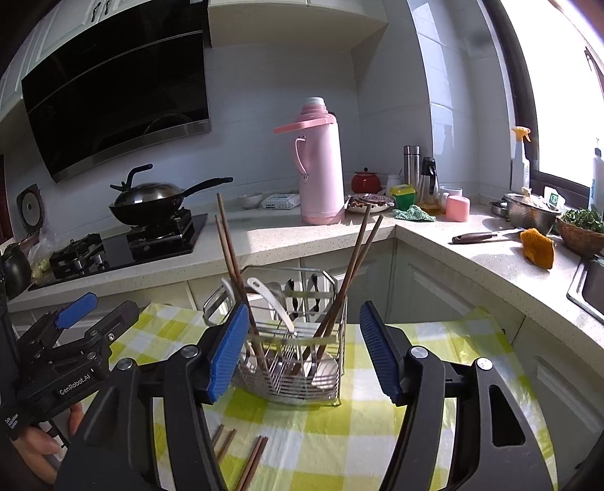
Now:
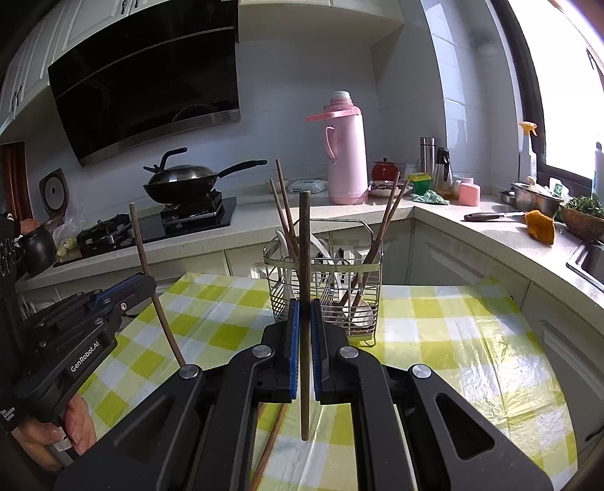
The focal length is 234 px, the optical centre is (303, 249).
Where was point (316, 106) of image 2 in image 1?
[292, 113]
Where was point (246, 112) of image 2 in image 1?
[217, 123]
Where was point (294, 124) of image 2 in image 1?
[269, 133]
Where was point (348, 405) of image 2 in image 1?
[305, 473]
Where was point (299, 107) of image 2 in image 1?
[274, 115]
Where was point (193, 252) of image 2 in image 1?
[154, 283]
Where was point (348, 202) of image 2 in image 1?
[322, 222]
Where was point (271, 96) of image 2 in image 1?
[244, 104]
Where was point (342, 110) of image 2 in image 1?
[314, 119]
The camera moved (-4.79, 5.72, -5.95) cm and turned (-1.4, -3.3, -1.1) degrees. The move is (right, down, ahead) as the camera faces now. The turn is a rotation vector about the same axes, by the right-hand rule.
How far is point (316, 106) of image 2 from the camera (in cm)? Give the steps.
Match in image 1: (292, 113)
Lens distortion: too large to triangulate
Estimated depth ≈ 101.8 cm
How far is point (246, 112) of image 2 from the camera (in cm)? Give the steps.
Match in image 1: (217, 123)
Lens distortion: too large to triangulate
Estimated depth ≈ 96.1 cm
